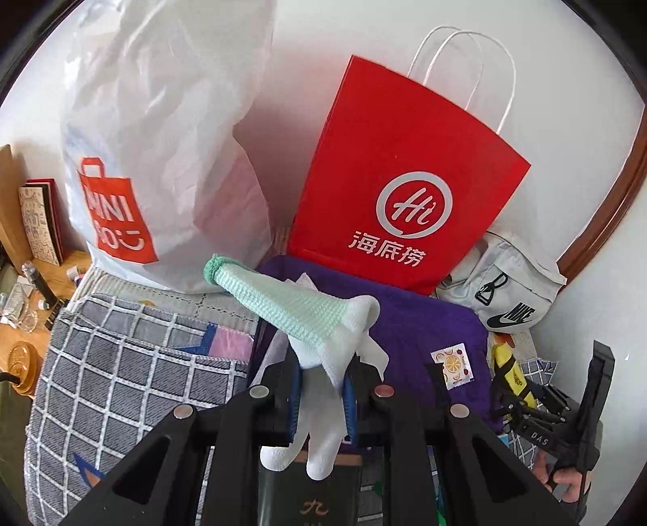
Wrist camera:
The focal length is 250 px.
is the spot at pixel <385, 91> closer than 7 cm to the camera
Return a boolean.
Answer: false
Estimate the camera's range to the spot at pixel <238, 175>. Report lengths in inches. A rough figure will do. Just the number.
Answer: 7
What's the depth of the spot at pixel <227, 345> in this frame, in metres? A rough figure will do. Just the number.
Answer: 0.25
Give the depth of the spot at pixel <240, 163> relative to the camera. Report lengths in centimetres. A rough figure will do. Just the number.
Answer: 18
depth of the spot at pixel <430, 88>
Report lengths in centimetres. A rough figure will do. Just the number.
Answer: 22
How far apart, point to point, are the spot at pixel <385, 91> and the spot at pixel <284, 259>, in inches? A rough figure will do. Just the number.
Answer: 8
